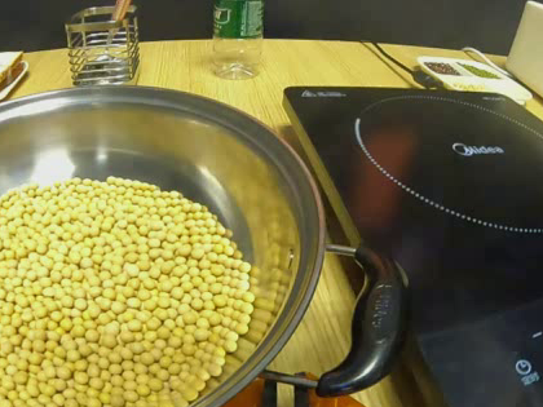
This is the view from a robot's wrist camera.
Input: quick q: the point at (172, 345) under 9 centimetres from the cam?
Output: nope
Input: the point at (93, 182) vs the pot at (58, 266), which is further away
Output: the point at (93, 182)
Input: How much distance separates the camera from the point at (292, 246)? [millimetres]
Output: about 192 millimetres
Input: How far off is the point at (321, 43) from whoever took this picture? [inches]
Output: about 26.7 inches
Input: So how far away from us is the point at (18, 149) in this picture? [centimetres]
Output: about 26.2 centimetres
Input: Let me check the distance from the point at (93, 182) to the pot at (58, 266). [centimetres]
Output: about 8.4 centimetres
